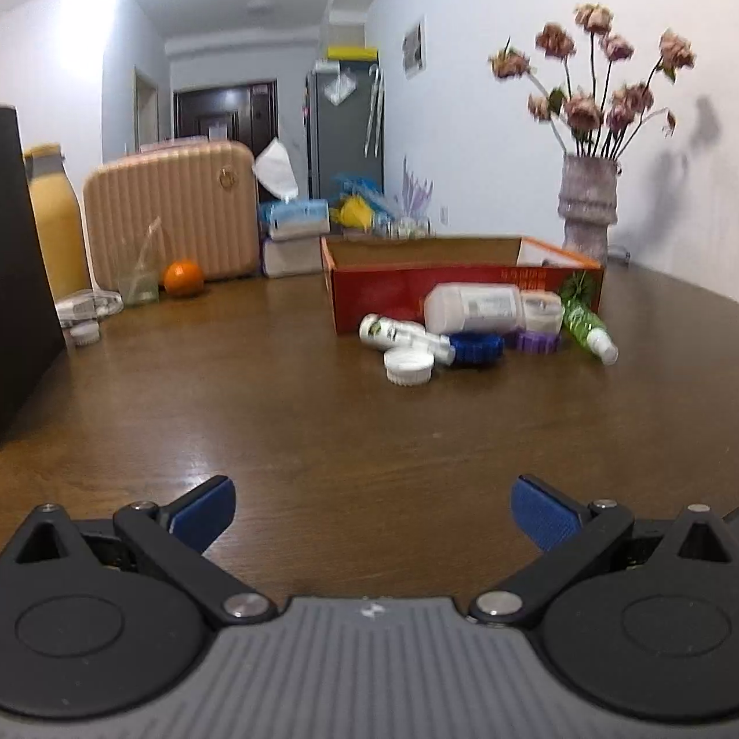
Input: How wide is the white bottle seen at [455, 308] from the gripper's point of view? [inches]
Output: about 1.8 inches
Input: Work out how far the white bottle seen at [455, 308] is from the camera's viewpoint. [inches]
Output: about 15.1 inches
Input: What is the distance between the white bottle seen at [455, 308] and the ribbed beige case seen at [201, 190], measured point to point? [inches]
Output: about 19.0 inches
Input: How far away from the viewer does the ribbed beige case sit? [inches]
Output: about 24.2 inches
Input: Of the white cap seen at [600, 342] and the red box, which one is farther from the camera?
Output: the red box
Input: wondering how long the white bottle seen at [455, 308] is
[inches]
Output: about 3.7 inches
